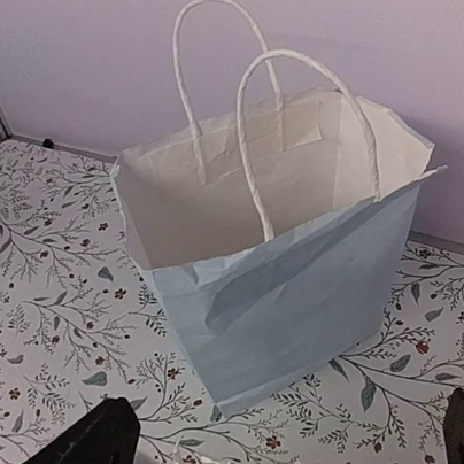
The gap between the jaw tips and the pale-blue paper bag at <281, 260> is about 13.0 cm.
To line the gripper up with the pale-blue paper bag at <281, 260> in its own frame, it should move 0.2 cm left and 2.6 cm down.
